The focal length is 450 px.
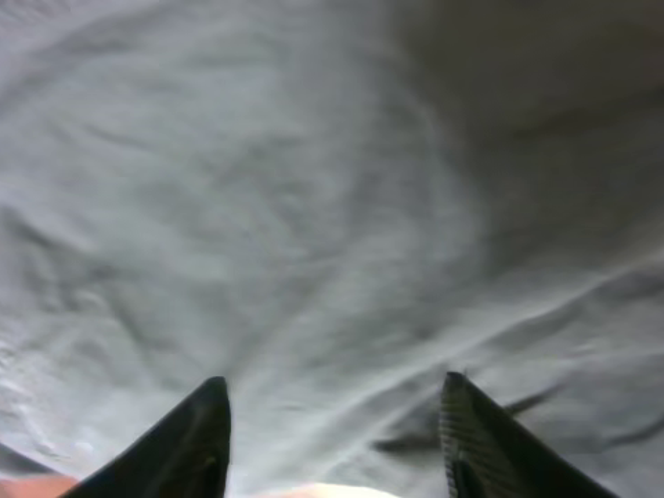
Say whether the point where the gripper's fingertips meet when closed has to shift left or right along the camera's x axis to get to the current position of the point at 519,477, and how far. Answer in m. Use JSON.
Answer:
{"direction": "right", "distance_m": 0.025}

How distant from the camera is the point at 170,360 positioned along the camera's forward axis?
0.216 meters

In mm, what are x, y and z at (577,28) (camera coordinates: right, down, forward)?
(76, -68, 137)

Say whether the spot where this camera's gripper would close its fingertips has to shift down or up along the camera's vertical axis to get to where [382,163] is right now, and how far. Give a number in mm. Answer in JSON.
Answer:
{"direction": "up", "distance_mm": 65}

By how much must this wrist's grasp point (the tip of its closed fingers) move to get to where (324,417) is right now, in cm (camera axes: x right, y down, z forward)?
(-0.3, 4.2, 11.0)

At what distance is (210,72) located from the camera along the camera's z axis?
16.8 centimetres

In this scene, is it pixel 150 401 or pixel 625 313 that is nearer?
pixel 625 313

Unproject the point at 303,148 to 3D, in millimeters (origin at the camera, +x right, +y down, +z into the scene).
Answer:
(-11, -38, 169)

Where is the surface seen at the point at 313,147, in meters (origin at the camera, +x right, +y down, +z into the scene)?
(-0.007, -0.038, 0.168)

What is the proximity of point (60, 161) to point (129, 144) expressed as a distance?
0.038m

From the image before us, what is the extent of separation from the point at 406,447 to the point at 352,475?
0.032 meters

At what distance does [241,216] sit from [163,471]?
130 mm

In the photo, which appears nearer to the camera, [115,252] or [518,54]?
[518,54]

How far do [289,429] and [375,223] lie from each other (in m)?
0.109

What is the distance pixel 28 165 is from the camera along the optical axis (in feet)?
0.659

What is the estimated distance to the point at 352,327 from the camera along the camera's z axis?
187 mm

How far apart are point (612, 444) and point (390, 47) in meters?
0.173

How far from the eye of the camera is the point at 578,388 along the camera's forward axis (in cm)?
17.2

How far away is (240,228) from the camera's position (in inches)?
7.30

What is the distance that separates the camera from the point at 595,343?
0.542ft

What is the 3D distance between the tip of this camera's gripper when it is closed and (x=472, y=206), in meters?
0.096

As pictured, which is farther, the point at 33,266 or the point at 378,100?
the point at 33,266

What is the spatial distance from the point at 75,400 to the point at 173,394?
6.3cm

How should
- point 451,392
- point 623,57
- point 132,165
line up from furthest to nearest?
point 132,165
point 623,57
point 451,392

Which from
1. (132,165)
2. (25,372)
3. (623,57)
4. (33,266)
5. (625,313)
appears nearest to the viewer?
(623,57)

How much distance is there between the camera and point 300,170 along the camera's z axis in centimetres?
17.2

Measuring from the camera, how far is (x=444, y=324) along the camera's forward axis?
17.7cm
